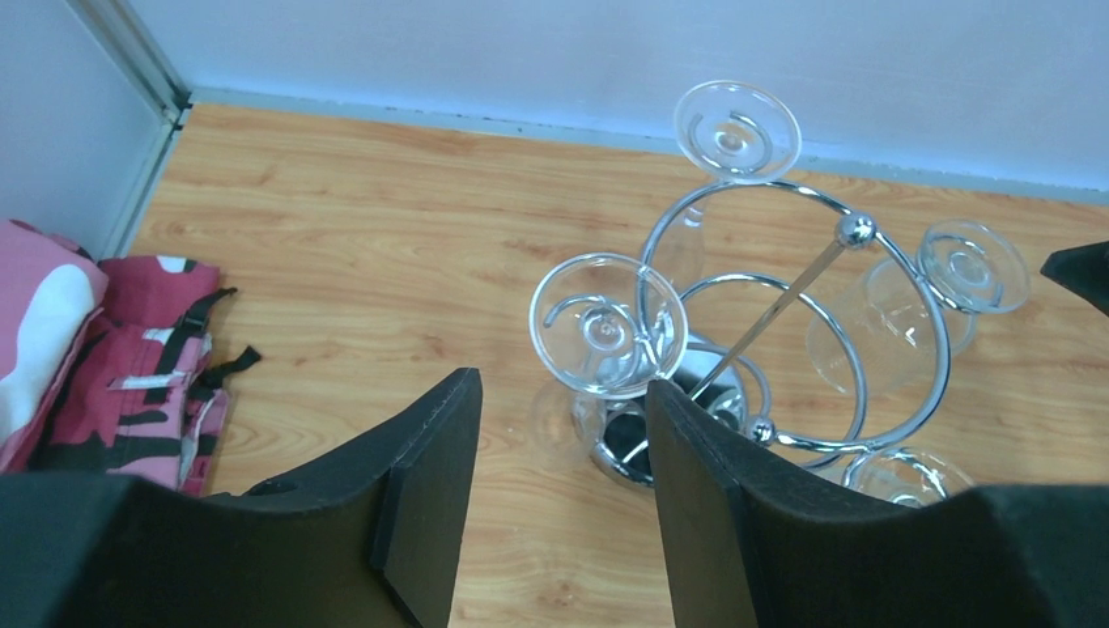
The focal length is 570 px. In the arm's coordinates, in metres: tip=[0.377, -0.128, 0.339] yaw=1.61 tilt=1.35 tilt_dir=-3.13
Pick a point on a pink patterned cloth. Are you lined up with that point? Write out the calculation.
Pink patterned cloth: at (51, 288)
Going straight down, the gripper lands at: (526, 535)
Error right in the picture ≈ -0.342 m
Error up in the picture ≈ 0.142 m
Picture right, in the arm's axes = (cos(yaw), sin(yaw)) = (cos(1.61), sin(1.61)) = (-0.039, 0.999)
Picture up, in the arm's axes = (-sin(yaw), cos(yaw)) = (-0.999, -0.039)
Move = error right · picture right + error up · picture up = -0.342 · (-0.039, 0.999) + 0.142 · (-0.999, -0.039) = (-0.129, -0.347) m
New position = tip + move = (0.377, -0.128) + (-0.129, -0.347) = (0.248, -0.475) m
Distance to move = √((-0.129)² + (-0.347)²) = 0.370 m
Lined up (within 0.02 m)? 0.370 ≥ 0.02, so no
